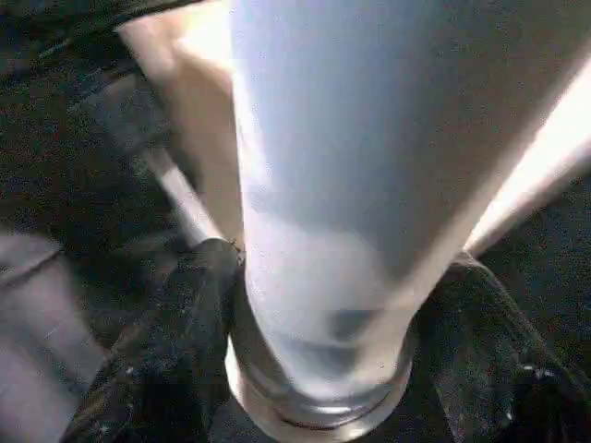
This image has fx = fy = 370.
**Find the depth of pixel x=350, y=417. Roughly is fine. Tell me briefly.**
About 9 cm from the camera.

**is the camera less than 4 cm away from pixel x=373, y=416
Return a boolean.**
false

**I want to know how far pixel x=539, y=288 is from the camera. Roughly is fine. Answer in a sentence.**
The camera is 20 cm from pixel x=539, y=288.

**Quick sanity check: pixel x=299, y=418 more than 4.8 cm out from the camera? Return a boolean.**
true

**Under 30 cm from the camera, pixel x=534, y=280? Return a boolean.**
true

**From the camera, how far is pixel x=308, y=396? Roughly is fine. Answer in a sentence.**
Pixel x=308, y=396 sits about 9 cm away.

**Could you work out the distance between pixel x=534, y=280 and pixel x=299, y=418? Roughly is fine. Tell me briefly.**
Straight line: 17 cm.

